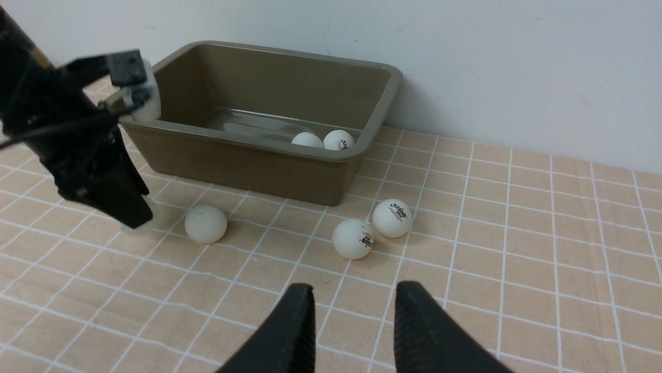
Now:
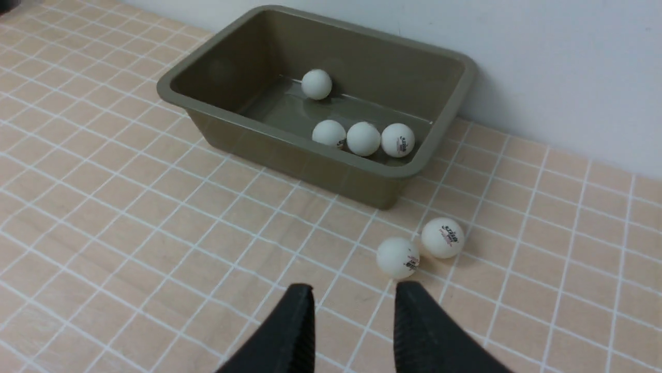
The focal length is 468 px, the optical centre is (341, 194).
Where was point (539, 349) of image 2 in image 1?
[494, 302]
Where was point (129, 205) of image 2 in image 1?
[72, 231]
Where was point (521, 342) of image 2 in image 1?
[477, 298]
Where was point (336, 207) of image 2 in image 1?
[288, 209]
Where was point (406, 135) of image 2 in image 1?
[346, 139]
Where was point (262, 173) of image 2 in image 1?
[209, 188]
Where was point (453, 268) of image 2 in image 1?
[405, 246]
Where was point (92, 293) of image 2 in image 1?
[34, 315]
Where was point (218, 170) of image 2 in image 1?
[163, 190]
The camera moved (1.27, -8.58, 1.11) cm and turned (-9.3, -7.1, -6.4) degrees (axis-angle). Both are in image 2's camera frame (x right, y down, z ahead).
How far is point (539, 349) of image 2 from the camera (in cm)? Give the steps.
Match in image 1: (494, 302)
Lens distortion: small
Corrected for the turn = (494, 302) rotated by (9.3, 7.1, 6.4) degrees = (547, 247)
Disparity in y = 247 - 349 = -102 px
Pixels from centre = 247 - 194 = 53 px
Depth = (focal length * move down - pixels from centre * move ahead) / disparity = (468 * (-8.58) - 53 * 1.11) / (-102) = (-4015.44 - 58.83) / (-102) = -4074.27 / (-102) = 39.9 cm
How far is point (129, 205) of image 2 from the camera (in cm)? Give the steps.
Match in image 1: (72, 231)
Lens distortion: small
Corrected for the turn = (72, 231) rotated by (9.3, 7.1, 6.4) degrees = (145, 129)
Disparity in y = 129 - 205 = -76 px
Pixels from centre = 129 - 194 = -65 px
Depth = (focal length * move down - pixels from centre * move ahead) / disparity = (468 * (-8.58) - (-65) * 1.11) / (-76) = (-4015.44 - (-72.15)) / (-76) = -3943.29 / (-76) = 51.9 cm
